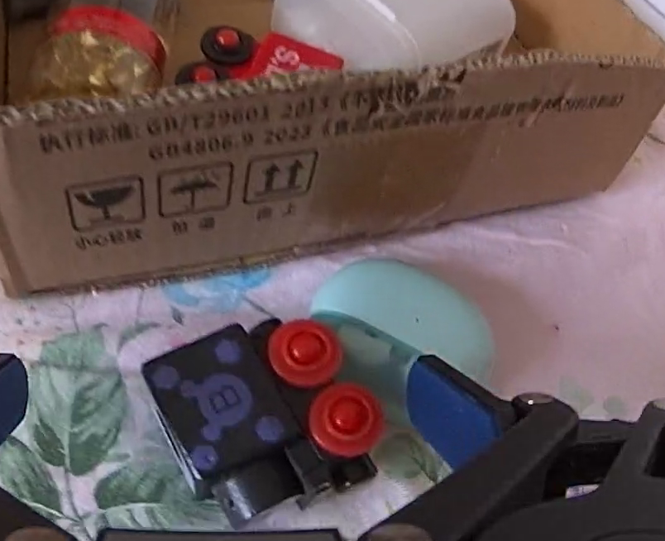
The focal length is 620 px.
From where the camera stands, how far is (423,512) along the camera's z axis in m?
0.071

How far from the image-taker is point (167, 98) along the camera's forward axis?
0.434ft

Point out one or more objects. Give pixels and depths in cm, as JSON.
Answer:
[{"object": "open cardboard box", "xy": [308, 157], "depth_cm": 16.6}]

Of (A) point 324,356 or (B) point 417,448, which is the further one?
(B) point 417,448

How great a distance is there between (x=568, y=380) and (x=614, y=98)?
0.099 metres

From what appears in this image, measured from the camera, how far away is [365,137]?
0.168m

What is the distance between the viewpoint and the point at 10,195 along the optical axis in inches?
5.35

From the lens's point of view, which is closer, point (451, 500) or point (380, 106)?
point (451, 500)

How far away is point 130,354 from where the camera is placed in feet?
0.572

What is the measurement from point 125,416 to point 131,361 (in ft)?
0.055

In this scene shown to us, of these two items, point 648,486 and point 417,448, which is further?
point 417,448

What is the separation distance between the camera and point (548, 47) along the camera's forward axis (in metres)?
0.270

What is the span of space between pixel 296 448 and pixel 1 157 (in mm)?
99

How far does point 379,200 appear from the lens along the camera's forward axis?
0.197 m

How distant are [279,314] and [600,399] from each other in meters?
0.120

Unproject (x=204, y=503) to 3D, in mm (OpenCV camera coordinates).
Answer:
(-33, 65, 159)

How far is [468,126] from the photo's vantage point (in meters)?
0.181

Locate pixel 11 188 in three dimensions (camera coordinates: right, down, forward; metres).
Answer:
(-0.077, -0.019, 0.134)
